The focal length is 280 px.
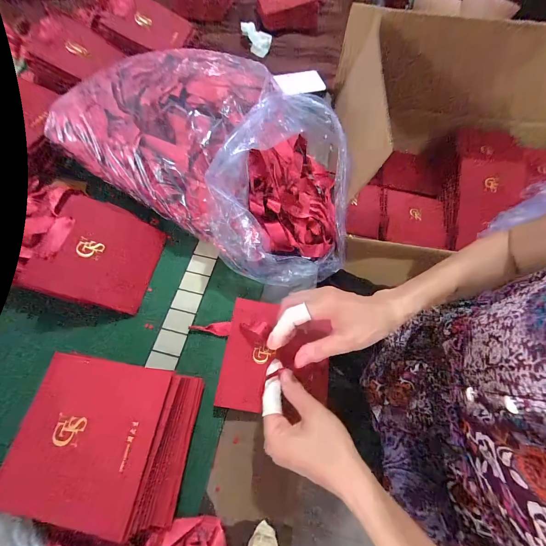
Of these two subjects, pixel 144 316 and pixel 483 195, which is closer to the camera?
pixel 144 316

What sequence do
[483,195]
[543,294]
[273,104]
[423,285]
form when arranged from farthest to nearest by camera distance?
[483,195] > [273,104] > [423,285] > [543,294]

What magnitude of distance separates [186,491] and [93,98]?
550 millimetres

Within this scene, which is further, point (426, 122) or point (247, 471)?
point (426, 122)

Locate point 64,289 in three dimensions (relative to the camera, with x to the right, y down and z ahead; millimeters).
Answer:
(-274, 21, 365)

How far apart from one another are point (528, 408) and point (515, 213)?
0.480 m

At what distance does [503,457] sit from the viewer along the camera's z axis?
0.689ft

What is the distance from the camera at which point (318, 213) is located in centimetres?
44.5

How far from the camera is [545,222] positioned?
1.042 feet

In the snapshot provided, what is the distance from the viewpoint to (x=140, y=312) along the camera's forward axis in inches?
15.82

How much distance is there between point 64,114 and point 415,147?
2.475ft

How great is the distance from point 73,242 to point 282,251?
293 mm

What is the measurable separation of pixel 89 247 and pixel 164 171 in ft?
0.500

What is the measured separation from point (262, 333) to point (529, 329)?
258mm

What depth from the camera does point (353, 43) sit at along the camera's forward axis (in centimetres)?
55.4

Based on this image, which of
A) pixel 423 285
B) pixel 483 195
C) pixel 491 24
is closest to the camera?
pixel 423 285

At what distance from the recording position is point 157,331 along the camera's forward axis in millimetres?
395

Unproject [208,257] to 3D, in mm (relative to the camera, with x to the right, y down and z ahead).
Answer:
(-103, -25, 445)

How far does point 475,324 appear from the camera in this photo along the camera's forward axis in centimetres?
30.2

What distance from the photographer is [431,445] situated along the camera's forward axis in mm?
358

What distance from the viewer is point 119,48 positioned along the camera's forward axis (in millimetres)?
568

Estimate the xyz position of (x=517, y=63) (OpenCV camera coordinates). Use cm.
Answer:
(48.2, -41.4, 54.9)
